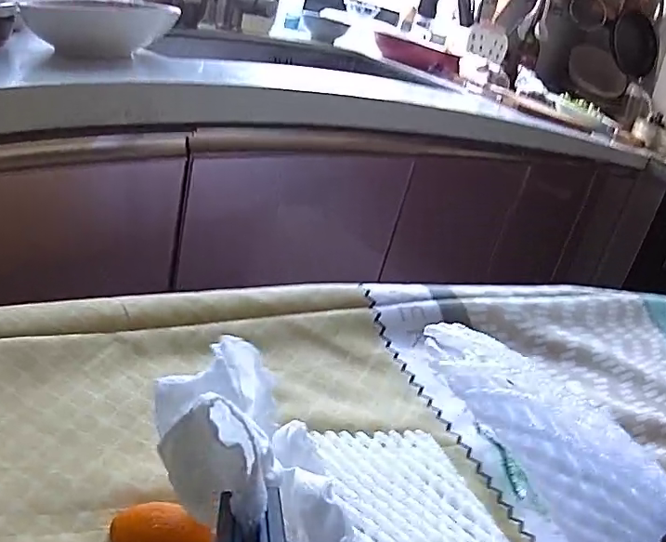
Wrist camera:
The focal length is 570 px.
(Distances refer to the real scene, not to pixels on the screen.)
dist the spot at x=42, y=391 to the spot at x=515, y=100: 102 centimeters
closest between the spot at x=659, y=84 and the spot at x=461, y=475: The spot at x=461, y=475
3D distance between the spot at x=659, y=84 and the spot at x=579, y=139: 105 centimeters
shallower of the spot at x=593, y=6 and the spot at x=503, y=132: The spot at x=503, y=132
